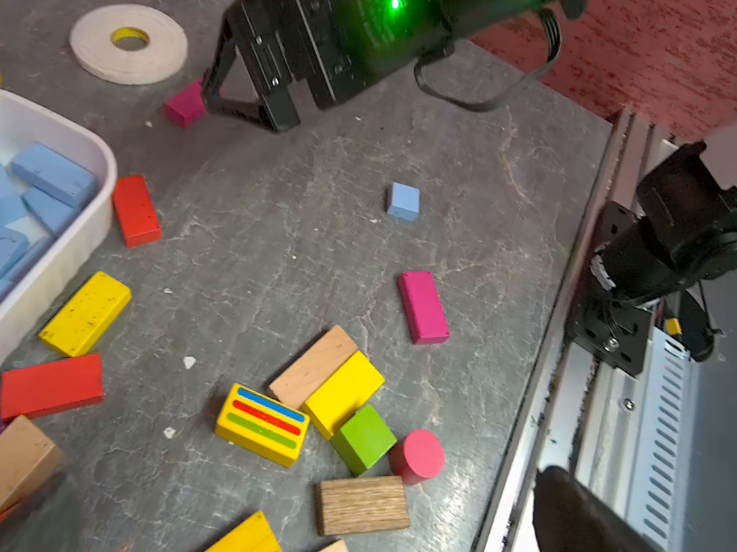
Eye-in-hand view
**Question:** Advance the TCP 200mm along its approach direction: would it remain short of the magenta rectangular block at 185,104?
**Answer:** Yes

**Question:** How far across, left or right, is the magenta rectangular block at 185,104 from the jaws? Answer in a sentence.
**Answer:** For the fingers to line up with the magenta rectangular block at 185,104, the hand should shift 125mm left.

